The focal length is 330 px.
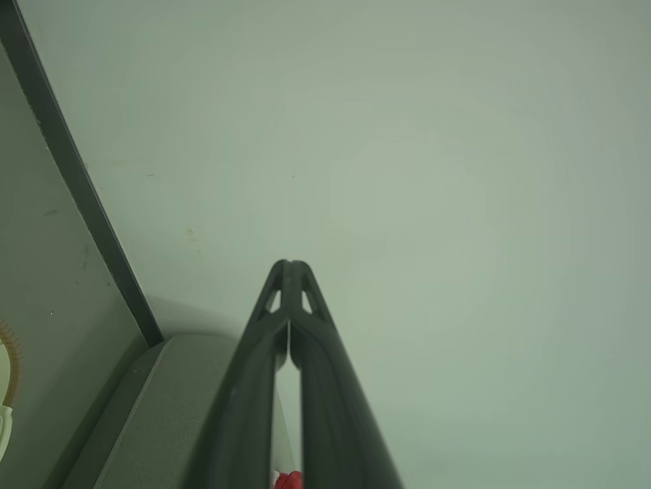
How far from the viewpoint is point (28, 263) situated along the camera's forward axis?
19.39 inches

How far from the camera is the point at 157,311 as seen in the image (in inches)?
28.00

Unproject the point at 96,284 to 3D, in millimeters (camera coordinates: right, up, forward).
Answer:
(-495, -85, 655)

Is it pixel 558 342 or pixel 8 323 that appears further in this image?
pixel 558 342

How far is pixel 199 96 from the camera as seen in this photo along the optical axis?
500 mm

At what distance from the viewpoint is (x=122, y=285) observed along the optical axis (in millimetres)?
676

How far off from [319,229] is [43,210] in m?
0.503

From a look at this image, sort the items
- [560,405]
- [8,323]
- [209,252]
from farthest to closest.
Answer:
[560,405]
[209,252]
[8,323]

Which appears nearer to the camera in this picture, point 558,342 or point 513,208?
point 513,208

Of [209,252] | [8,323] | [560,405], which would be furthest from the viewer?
[560,405]

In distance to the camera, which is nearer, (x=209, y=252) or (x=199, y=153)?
(x=199, y=153)

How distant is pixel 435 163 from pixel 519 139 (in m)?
0.114

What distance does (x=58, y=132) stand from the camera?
1.682 ft

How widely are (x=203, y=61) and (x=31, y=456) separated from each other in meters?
0.695

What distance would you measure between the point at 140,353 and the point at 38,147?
52.7cm

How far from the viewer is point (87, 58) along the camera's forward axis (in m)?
0.459

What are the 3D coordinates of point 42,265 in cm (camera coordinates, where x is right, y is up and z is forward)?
(-50.2, -3.5, 52.1)

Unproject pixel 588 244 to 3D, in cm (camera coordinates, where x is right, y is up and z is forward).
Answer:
(42.7, 0.0, 57.3)

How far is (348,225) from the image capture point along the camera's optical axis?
0.615m

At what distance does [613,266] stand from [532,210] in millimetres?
196

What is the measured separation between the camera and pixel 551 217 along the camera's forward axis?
1.805 ft

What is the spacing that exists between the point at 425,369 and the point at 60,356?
73.8 cm

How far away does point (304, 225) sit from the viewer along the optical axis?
621mm
